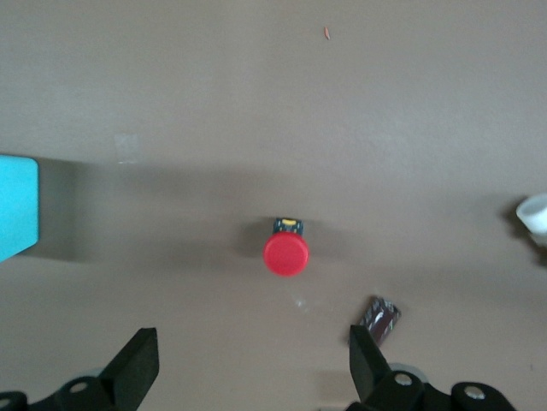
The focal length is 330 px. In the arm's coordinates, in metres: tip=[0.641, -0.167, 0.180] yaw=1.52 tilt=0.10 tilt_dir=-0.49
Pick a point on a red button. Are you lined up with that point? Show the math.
Red button: pixel (285, 253)
Where the gripper would land: (269, 260)
Gap right in the image ≈ 0.013 m
Gap up in the image ≈ 0.006 m
Image right, in the arm's axes = (cos(yaw), sin(yaw)) = (cos(1.52), sin(1.52)) = (0.051, 0.999)
Image up, in the arm's axes = (-sin(yaw), cos(yaw)) = (-0.999, 0.051)
Move = gap right · image right + gap up · image up = 0.013 · (0.051, 0.999) + 0.006 · (-0.999, 0.051) = (-0.005, 0.013) m
Target = tip + move = (0.641, -0.167) + (-0.005, 0.013) = (0.636, -0.154) m
Length of the move = √((-0.005)² + 0.013²) = 0.014 m
Lined up (within 0.02 m)? 0.014 < 0.02, so yes
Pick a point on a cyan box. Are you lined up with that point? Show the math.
Cyan box: pixel (17, 205)
Where the gripper would land: (269, 260)
Gap right in the image ≈ -0.248 m
Gap up in the image ≈ 0.042 m
Image right, in the arm's axes = (cos(yaw), sin(yaw)) = (cos(1.52), sin(1.52)) = (0.051, 0.999)
Image up, in the arm's axes = (-sin(yaw), cos(yaw)) = (-0.999, 0.051)
Move = gap right · image right + gap up · image up = -0.248 · (0.051, 0.999) + 0.042 · (-0.999, 0.051) = (-0.055, -0.246) m
Target = tip + move = (0.641, -0.167) + (-0.055, -0.246) = (0.586, -0.413) m
Length of the move = √((-0.055)² + (-0.246)²) = 0.252 m
Lined up (within 0.02 m)? 0.252 ≥ 0.02, so no
